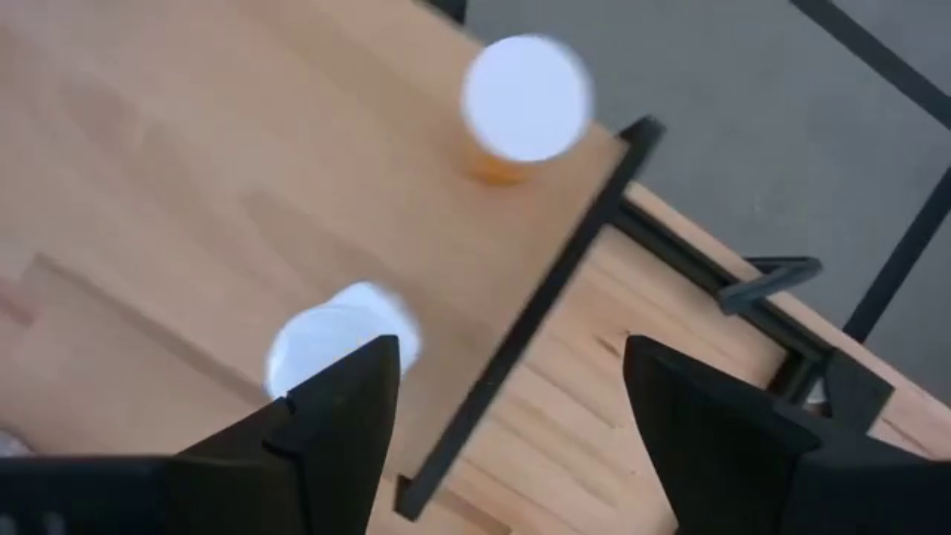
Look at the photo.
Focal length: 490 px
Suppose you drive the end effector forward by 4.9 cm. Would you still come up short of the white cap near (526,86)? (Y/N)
Y.

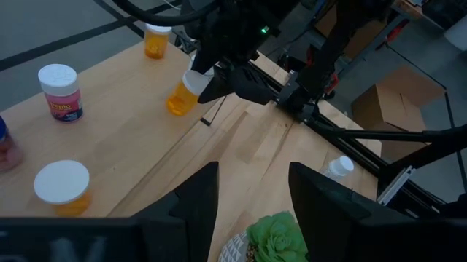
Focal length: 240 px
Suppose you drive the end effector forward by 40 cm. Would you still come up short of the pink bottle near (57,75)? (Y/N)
N.

